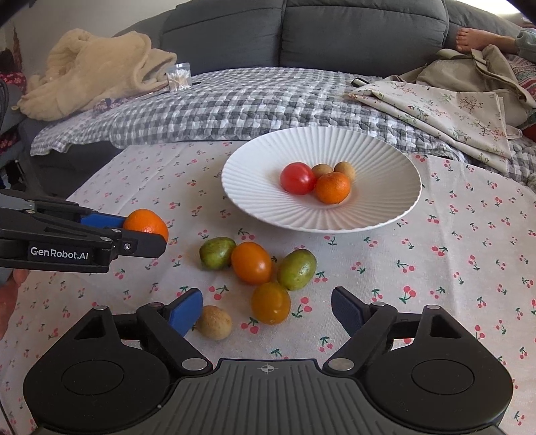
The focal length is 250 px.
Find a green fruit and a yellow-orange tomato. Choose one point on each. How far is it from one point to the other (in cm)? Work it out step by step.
Green fruit: pixel (296, 271), depth ≈ 18.6 cm
Yellow-orange tomato: pixel (270, 299), depth ≈ 16.9 cm
Difference in the image plane ≈ 2.6 cm
Depth difference = 18.6 − 16.9 = 1.7 cm
Total distance = √(difference in the image plane² + depth difference²) = √(2.6² + 1.7²) = 3.1 cm
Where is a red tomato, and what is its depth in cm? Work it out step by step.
Location: (296, 178)
Opposite edges: (280, 178), (315, 178)
Size in pixels = 315 − 280 = 35 px
Actual size ≈ 3.8 cm
Depth = focal length × actual size / size in pixels = 250 × 3.8 / 35 = 27.1 cm
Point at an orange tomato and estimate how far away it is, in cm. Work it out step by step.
Location: (250, 260)
Opposite edges: (251, 242), (251, 284)
Size in pixels = 284 − 242 = 42 px
Actual size ≈ 3.4 cm
Depth = focal length × actual size / size in pixels = 250 × 3.4 / 42 = 20.2 cm
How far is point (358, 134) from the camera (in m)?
0.31
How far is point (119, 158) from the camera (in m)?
0.45
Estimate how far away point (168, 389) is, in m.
0.05
